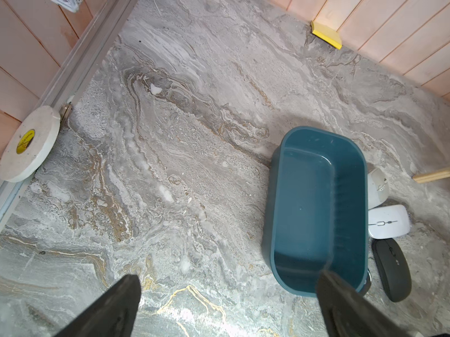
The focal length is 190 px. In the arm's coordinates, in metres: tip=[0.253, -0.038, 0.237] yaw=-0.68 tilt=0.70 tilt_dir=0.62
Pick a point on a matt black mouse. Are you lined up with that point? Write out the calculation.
Matt black mouse: pixel (391, 263)
Where the gripper would land, going straight down: (199, 234)
Error right in the image ≈ 0.359 m
Error up in the image ≈ -0.057 m
Image right, in the arm's axes = (cos(yaw), sin(yaw)) = (cos(-0.68), sin(-0.68)) = (0.778, -0.629)
Image up, in the arm's axes = (-sin(yaw), cos(yaw)) = (0.629, 0.778)
Move = error right × image right + error up × image up = 0.359 × (0.778, -0.629) + (-0.057) × (0.629, 0.778) = (0.243, -0.270) m
New position = tip + move = (0.253, -0.038) + (0.243, -0.270) = (0.496, -0.308) m
Length of the move = √(0.243² + (-0.270)²) = 0.363 m
Lined up (within 0.02 m)? 0.363 ≥ 0.02, so no
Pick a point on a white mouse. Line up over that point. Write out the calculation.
White mouse: pixel (388, 218)
Where the gripper would land, going straight down: (199, 234)
Error right in the image ≈ 0.362 m
Error up in the image ≈ 0.021 m
Image right, in the arm's axes = (cos(yaw), sin(yaw)) = (cos(-0.68), sin(-0.68)) = (0.778, -0.629)
Image up, in the arm's axes = (-sin(yaw), cos(yaw)) = (0.629, 0.778)
Move = error right × image right + error up × image up = 0.362 × (0.778, -0.629) + 0.021 × (0.629, 0.778) = (0.295, -0.211) m
New position = tip + move = (0.253, -0.038) + (0.295, -0.211) = (0.548, -0.249) m
Length of the move = √(0.295² + (-0.211)²) = 0.363 m
Lined up to begin with (within 0.02 m)? 0.363 ≥ 0.02, so no
